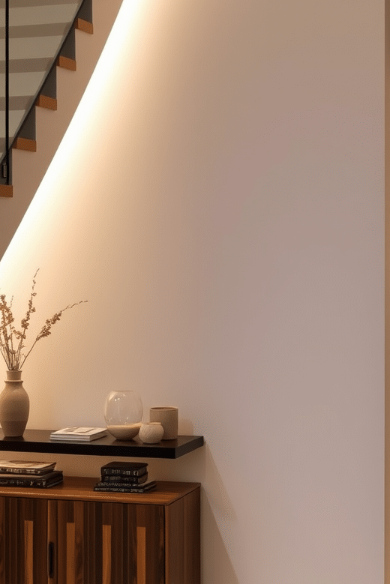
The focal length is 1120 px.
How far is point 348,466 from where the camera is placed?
5047 millimetres

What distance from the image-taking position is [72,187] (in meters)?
5.42

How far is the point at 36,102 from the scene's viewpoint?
4644mm

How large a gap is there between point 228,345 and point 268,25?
1499 millimetres

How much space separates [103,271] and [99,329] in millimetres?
282

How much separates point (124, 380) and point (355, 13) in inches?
79.7

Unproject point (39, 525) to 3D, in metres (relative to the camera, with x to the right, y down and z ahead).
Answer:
(-0.67, 1.00, 4.91)

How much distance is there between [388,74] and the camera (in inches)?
200

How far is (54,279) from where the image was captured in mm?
5464

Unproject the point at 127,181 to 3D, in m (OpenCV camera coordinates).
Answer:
(-0.33, -0.53, 5.36)

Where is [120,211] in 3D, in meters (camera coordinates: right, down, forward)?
(-0.36, -0.39, 5.37)

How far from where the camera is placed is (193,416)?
5.27 m

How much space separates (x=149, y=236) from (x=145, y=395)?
0.75 meters

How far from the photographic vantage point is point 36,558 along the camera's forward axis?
4.92 metres

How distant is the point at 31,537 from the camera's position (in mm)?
4914

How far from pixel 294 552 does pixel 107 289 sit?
4.86 ft

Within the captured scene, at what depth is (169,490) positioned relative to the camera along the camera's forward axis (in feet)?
16.4

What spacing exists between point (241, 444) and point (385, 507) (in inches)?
27.3

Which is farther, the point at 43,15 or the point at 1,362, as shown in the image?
the point at 1,362
